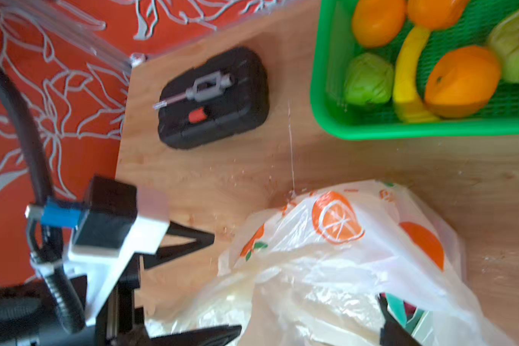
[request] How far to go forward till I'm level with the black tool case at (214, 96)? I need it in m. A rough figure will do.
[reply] 0.44 metres.
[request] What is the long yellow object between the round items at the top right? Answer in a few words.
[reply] A banana
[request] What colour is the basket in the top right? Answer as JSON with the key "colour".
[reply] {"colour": "green"}
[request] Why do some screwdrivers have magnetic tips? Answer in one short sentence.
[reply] The magnet holds a steel screw on the tip so it doesn't fall off.
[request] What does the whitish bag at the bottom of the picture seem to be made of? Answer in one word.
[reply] Plastic
